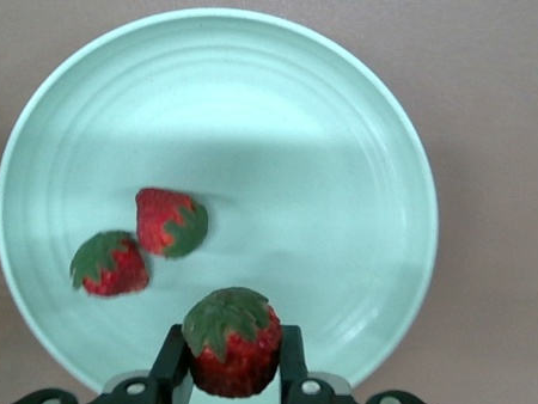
camera to the held strawberry distance pls
Round it. 14 cm
Ignore everything else; how wide is the held strawberry? Round it. 3 cm
